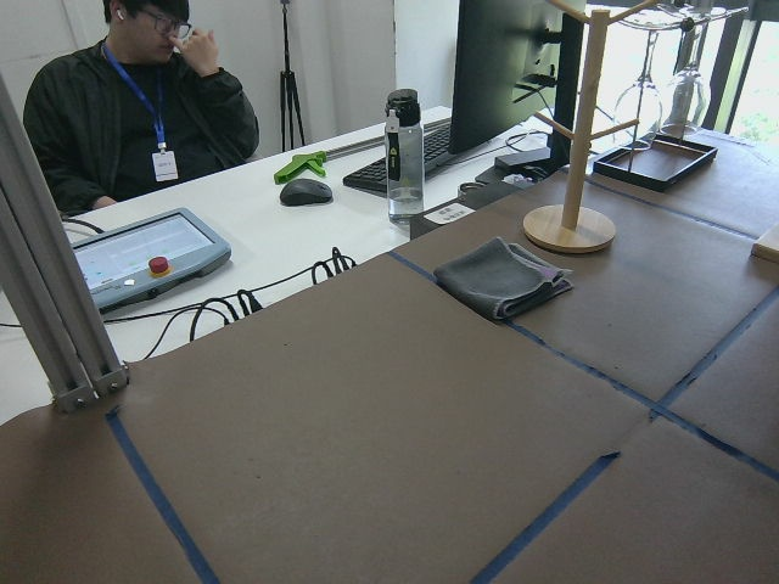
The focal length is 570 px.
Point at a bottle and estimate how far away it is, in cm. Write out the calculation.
Location: (404, 128)
Endpoints: (404, 89), (404, 223)
Size in pixels = 223 − 89 = 134 px
Physical size ≈ 23.7 cm
Distance from the camera = focal length × physical size ÷ size in pixels = 570 × 23.7 ÷ 134 = 100.8 cm
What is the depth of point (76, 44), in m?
2.075
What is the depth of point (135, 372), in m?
0.598
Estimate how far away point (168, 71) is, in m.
1.520
